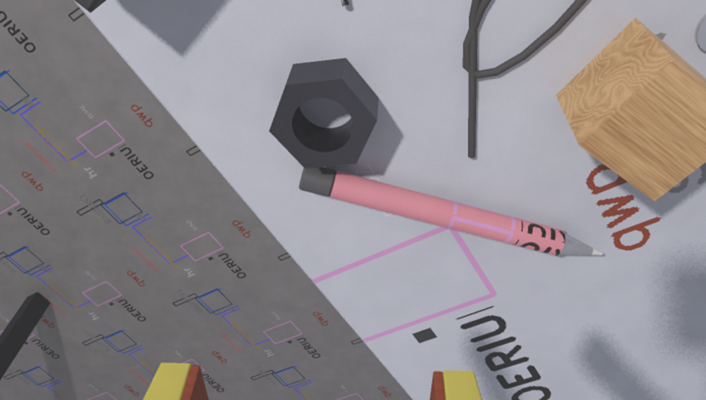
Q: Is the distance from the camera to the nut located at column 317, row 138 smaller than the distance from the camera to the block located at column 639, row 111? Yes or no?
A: no
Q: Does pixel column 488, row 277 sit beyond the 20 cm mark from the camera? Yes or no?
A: yes
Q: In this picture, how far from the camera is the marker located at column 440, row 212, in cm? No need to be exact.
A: 27
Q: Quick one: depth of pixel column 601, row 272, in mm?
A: 304
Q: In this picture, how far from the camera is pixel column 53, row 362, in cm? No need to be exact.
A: 175
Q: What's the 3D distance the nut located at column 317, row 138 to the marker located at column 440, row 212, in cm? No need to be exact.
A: 7
